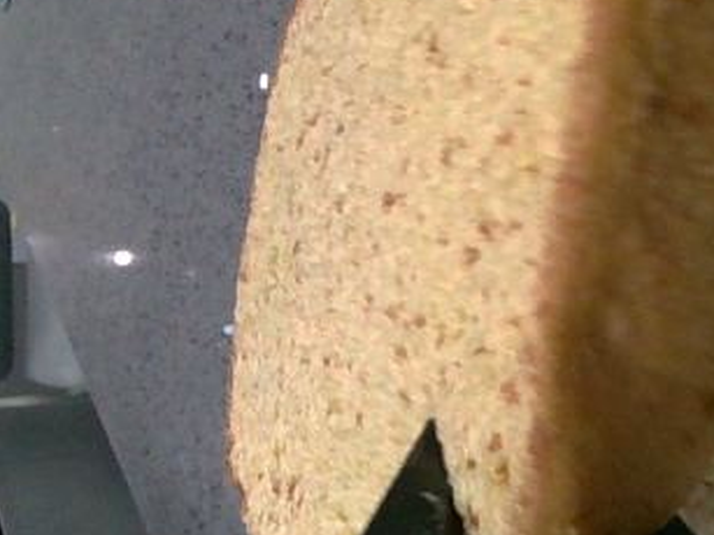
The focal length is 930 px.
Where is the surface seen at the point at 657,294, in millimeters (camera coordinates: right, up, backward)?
(22, -2, -67)

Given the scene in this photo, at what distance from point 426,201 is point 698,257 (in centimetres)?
3.7

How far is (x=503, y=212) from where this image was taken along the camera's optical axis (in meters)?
0.08

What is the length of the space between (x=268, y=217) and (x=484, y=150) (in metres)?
0.10

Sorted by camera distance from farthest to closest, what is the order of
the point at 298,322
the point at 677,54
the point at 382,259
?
the point at 298,322 > the point at 382,259 > the point at 677,54

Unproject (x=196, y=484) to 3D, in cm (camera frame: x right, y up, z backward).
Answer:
(-6.1, -8.2, -35.9)

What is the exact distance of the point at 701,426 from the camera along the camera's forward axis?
2.73 inches

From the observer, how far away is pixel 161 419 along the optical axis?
389mm

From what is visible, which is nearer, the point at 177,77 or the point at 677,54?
the point at 677,54

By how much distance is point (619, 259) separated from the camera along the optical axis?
0.07 m

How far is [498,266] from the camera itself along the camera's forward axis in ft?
0.25

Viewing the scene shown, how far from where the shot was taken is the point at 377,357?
0.379 feet

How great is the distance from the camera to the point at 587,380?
6.8 centimetres

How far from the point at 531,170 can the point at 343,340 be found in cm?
6.5

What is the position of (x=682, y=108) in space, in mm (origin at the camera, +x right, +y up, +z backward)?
(23, 11, -65)

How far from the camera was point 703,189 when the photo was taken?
66 mm

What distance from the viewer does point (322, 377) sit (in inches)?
5.59

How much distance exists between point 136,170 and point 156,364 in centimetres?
8.9

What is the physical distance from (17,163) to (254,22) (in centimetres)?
32.8

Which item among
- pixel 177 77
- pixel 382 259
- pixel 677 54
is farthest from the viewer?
pixel 177 77

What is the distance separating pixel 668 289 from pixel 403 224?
4.4cm

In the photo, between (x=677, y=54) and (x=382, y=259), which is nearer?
(x=677, y=54)

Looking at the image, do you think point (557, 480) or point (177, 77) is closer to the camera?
point (557, 480)
